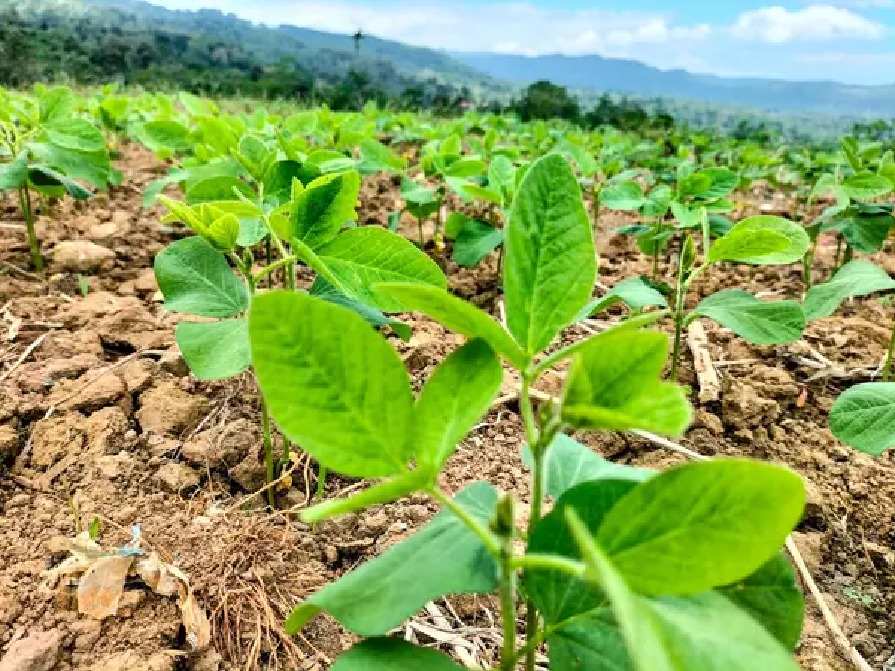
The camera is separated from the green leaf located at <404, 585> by 311 mm.
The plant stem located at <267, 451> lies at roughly 473 mm from the camera.
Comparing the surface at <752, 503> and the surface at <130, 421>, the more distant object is the surface at <130, 421>.
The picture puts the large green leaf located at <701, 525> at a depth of 282 mm.
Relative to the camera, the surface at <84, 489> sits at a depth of 484 mm.
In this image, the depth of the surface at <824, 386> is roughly 638 mm.
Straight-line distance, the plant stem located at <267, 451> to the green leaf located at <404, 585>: 176 mm.
